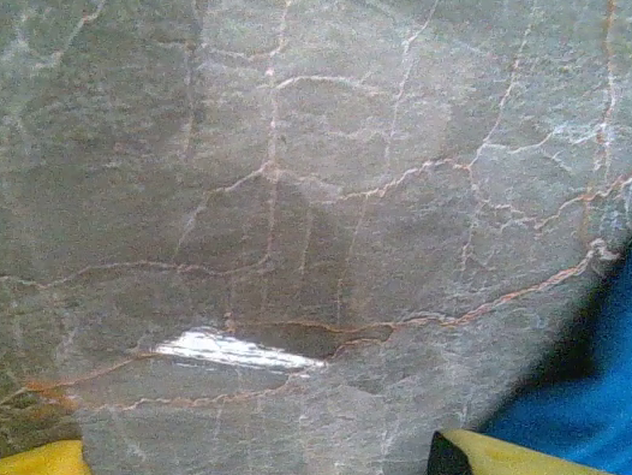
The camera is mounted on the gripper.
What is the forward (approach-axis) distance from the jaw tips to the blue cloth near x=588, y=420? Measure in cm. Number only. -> 2.3
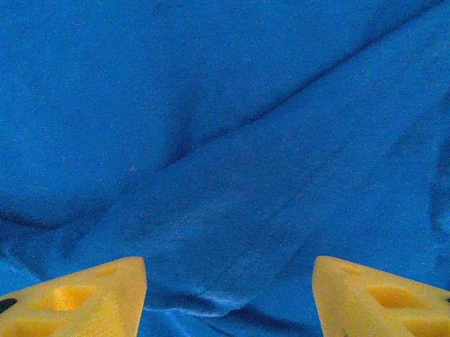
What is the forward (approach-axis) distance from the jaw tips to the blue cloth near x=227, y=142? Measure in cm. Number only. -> 3.6
